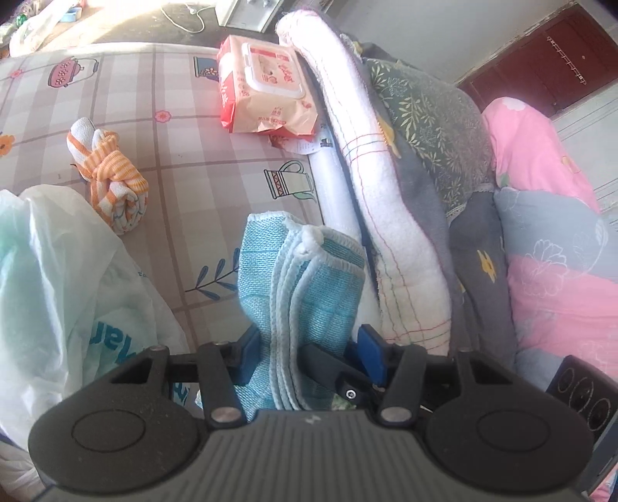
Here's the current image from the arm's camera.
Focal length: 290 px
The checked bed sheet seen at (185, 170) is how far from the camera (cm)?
about 26.4 centimetres
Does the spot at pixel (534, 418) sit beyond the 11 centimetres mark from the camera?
no
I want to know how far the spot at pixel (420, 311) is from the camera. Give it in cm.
about 29.0 centimetres
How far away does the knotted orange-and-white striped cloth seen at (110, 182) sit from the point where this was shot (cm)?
about 19.6 centimetres
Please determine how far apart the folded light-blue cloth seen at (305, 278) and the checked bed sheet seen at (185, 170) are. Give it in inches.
about 8.0 inches
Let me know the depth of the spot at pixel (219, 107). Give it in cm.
about 30.7 centimetres
